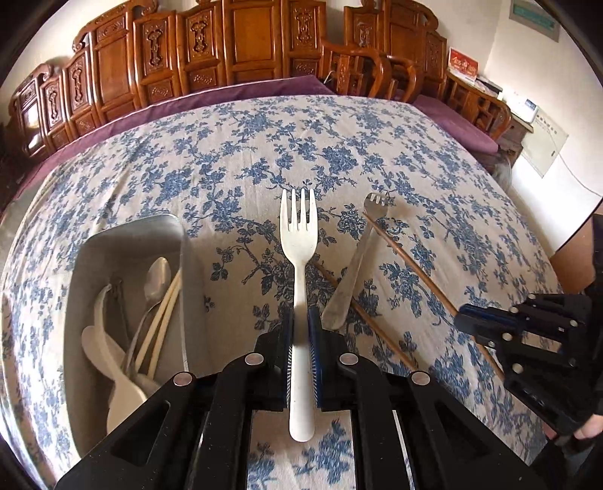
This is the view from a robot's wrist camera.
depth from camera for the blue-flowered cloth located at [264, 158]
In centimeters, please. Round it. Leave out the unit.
30
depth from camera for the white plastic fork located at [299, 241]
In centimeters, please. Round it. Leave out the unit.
17
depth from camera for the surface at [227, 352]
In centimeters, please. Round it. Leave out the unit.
16
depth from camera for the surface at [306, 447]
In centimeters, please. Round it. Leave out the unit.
13
